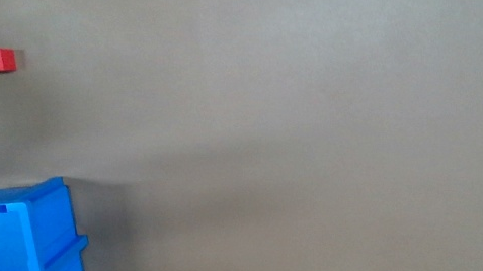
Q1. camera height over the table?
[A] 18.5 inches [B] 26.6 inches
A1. [B]

